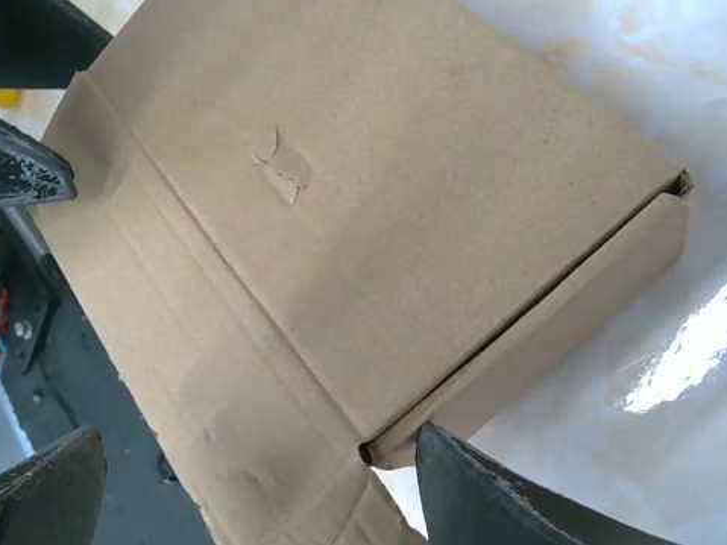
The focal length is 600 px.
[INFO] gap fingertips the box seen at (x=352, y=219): 6.1 cm
